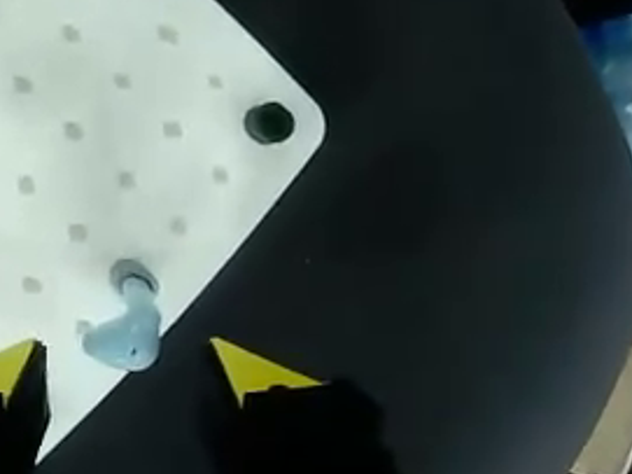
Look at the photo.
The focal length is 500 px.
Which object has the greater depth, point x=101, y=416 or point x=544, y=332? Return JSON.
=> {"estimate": "point x=544, y=332"}
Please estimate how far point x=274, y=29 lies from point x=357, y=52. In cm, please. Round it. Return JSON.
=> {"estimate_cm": 3}
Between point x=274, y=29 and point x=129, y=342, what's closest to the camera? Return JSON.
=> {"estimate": "point x=129, y=342"}
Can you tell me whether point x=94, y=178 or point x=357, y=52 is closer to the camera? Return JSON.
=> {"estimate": "point x=94, y=178"}
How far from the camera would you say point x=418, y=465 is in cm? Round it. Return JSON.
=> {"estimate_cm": 23}
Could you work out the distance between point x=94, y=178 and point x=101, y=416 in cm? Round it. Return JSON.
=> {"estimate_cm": 8}
